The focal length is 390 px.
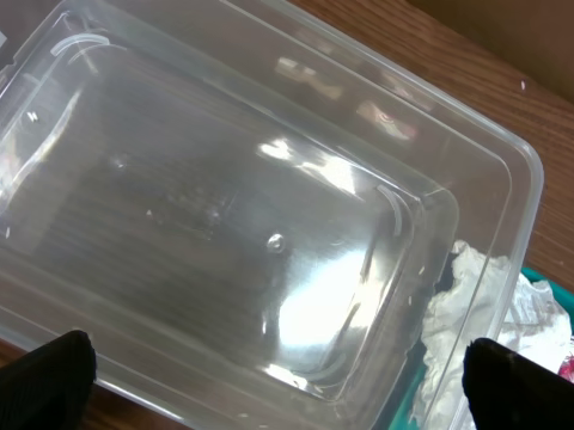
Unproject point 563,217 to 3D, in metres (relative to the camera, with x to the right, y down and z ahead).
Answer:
(0.224, 0.002, 0.315)

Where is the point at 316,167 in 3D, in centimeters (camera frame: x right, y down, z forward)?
(2.1, -3.4, 28.4)

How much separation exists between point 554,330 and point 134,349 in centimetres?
26.9

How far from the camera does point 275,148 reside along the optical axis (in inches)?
11.06

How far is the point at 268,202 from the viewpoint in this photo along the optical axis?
0.901ft

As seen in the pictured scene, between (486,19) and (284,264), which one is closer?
(284,264)

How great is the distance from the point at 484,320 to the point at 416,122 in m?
0.111

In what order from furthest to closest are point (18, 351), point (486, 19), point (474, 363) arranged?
1. point (486, 19)
2. point (18, 351)
3. point (474, 363)

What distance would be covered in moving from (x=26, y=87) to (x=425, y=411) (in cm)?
33.7

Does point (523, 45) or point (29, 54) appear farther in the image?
point (523, 45)

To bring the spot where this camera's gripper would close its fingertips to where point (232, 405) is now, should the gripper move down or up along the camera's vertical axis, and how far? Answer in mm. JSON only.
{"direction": "down", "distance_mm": 91}

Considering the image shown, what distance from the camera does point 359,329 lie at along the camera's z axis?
0.894 ft

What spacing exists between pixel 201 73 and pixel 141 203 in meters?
0.103

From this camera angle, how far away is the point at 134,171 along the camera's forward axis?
0.263m

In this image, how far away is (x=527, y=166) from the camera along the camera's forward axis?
194 mm

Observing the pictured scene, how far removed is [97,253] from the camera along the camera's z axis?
0.251 metres

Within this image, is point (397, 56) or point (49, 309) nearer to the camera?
point (49, 309)

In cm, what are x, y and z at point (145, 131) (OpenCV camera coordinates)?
(-9.9, -5.8, 26.8)

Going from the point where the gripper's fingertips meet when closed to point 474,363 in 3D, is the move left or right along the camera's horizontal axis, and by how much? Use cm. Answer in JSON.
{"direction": "right", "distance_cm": 4.7}

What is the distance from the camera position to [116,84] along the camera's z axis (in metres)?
0.270

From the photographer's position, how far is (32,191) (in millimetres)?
250

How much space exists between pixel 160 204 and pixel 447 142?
0.185 m

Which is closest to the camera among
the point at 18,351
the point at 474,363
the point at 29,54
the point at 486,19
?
the point at 474,363

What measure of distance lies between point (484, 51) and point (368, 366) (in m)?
0.271

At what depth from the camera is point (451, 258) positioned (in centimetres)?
28.5

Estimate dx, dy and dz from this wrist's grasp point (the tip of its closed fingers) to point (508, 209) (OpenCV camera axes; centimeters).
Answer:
(11.5, -3.7, 10.3)

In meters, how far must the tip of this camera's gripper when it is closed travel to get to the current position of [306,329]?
0.178
